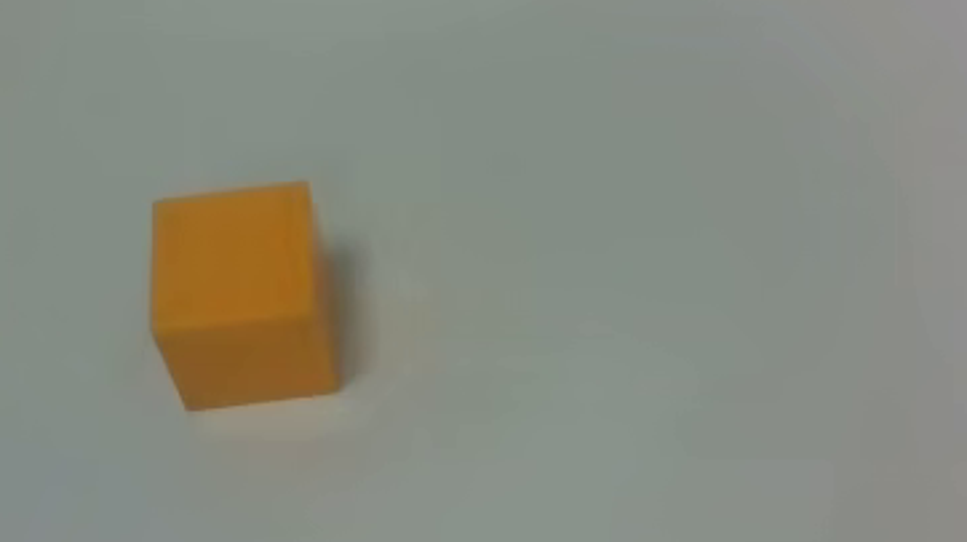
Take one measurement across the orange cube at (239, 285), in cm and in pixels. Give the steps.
Real size ≈ 4.6 cm
Edge pixels: (226, 190), (255, 401)
Apparent size = √((255 − 226)² + (401 − 190)²) = 213 px
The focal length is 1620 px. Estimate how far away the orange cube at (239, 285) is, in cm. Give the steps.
Depth = focal length × real size / apparent size = 1620 × 4.6 / 213 = 35.0 cm
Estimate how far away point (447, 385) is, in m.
0.36
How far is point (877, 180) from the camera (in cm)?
38.5
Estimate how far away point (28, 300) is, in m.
0.38
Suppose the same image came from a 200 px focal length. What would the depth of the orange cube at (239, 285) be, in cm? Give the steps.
Depth = focal length × real size / apparent size = 200 × 4.6 / 213 = 4.3 cm
